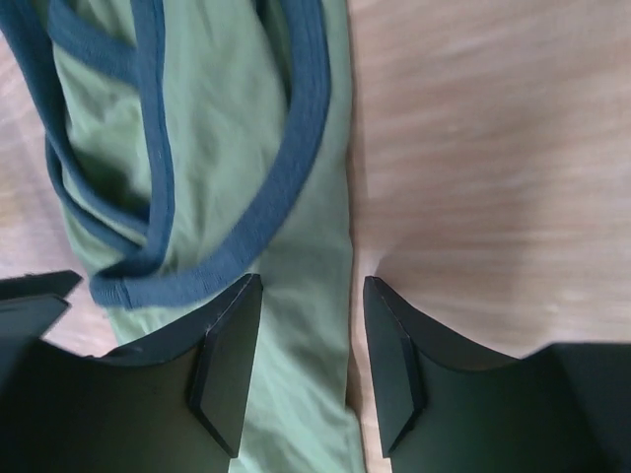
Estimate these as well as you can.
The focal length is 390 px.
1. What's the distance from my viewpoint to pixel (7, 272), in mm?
It's roughly 415 mm from the lens.
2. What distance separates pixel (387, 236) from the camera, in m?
The depth is 0.141 m.
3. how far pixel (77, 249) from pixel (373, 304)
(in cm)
Looks like 20.0 cm.
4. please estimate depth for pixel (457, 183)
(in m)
I'd estimate 0.121 m.
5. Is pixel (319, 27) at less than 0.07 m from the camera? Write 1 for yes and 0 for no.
0
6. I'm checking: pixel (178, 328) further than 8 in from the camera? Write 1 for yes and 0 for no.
0
